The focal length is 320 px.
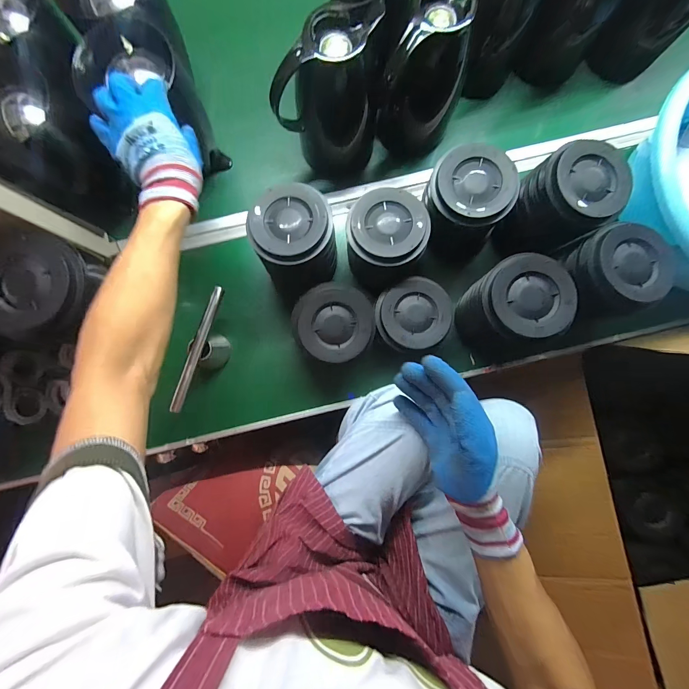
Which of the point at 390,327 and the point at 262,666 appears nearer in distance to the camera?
the point at 262,666

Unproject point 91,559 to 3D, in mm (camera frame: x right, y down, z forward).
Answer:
(-150, 128, 190)

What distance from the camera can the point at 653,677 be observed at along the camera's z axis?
1.783 feet

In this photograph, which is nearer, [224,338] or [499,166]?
[499,166]

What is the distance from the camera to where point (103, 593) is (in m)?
0.179

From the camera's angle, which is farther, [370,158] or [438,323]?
[370,158]

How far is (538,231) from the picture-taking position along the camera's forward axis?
534 millimetres

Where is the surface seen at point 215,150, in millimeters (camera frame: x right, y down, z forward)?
(-223, -336, 555)

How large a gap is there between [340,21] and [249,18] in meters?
0.305

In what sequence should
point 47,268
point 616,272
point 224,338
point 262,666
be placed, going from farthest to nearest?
point 224,338, point 616,272, point 47,268, point 262,666

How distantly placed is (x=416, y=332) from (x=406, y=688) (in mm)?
388

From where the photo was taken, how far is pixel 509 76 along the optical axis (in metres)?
0.574

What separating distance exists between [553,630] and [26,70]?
0.905 m

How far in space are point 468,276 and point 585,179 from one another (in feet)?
0.660

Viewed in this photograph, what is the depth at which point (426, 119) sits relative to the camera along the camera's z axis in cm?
51.3

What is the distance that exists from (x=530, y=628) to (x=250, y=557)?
1.171 feet

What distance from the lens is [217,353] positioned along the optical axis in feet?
1.802

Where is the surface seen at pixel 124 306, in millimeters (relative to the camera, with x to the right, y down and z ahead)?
(-215, -37, 312)

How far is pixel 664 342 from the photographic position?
0.544 meters

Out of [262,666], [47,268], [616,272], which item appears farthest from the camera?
[616,272]

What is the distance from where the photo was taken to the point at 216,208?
0.579m

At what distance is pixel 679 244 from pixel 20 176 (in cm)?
90.4

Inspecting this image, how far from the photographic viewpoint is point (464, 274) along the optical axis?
1.876 ft
